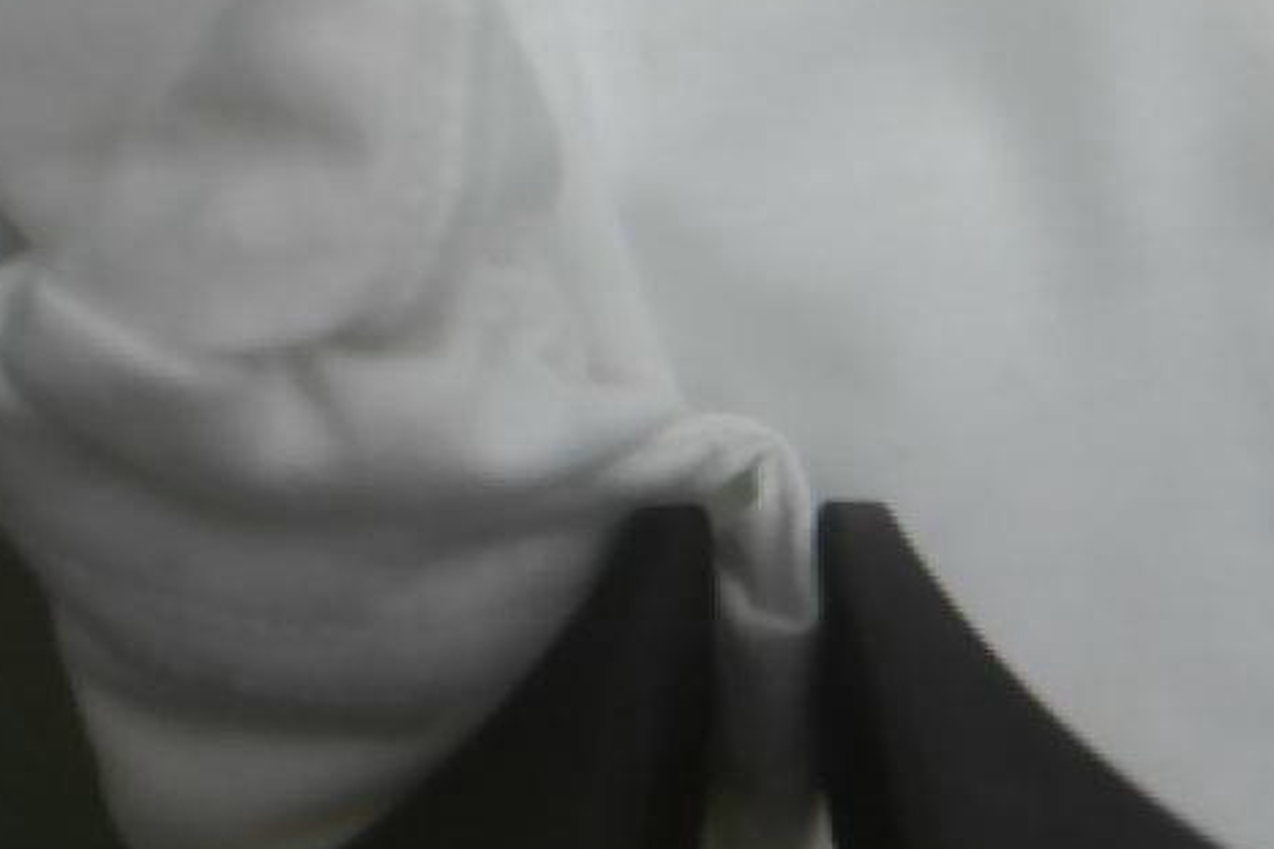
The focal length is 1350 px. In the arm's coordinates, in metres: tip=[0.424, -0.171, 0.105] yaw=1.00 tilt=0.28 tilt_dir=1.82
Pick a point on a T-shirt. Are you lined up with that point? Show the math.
T-shirt: pixel (1065, 124)
Where the gripper would land: (773, 601)
Error right in the image: about 0.033 m
Error up in the image: about 0.040 m
Image right, in the arm's axes = (cos(yaw), sin(yaw)) = (cos(1.00), sin(1.00)) = (0.540, 0.841)
Image up, in the arm's axes = (-sin(yaw), cos(yaw)) = (-0.841, 0.540)
Move = error right * image right + error up * image up = 0.033 * (0.540, 0.841) + 0.040 * (-0.841, 0.540) = (-0.016, 0.049) m
Goal = tip + move = (0.424, -0.171) + (-0.016, 0.049) = (0.408, -0.122) m
Length of the move = sqrt((-0.016)^2 + 0.049^2) = 0.052 m
Lined up (within 0.02 m)? 0.052 >= 0.02, so no
